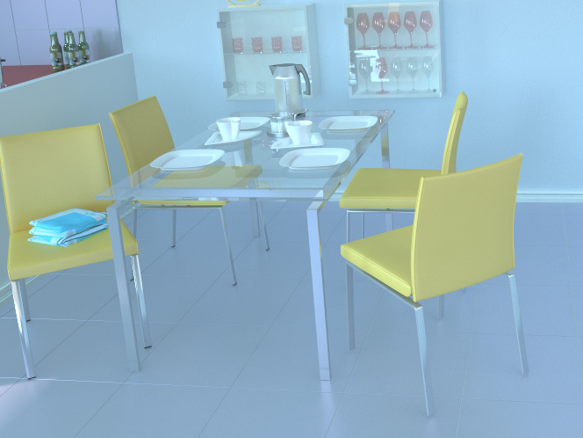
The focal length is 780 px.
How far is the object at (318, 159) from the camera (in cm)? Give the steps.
Endpoints: (279, 159), (348, 156)
True size ≈ 23.0 cm
Size in the image = √((348 − 279)² + (159 − 156)²) = 69 px
Depth = focal length × true size ÷ size in the image = 780 × 23.0 ÷ 69 = 260.0 cm
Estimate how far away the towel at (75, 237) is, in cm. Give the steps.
Endpoints: (30, 241), (107, 227)
True size ≈ 26.7 cm
Size in the image = √((107 − 30)² + (241 − 227)²) = 78 px
Depth = focal length × true size ÷ size in the image = 780 × 26.7 ÷ 78 = 267.0 cm
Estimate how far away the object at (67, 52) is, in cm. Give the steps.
Endpoints: (67, 30), (68, 68)
True size ≈ 18.9 cm
Size in the image = √((68 − 67)² + (68 − 30)²) = 38 px
Depth = focal length × true size ÷ size in the image = 780 × 18.9 ÷ 38 = 387.9 cm
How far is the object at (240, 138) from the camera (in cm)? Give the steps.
Endpoints: (205, 144), (261, 131)
True size ≈ 22.0 cm
Size in the image = √((261 − 205)² + (144 − 131)²) = 57 px
Depth = focal length × true size ÷ size in the image = 780 × 22.0 ÷ 57 = 301.1 cm
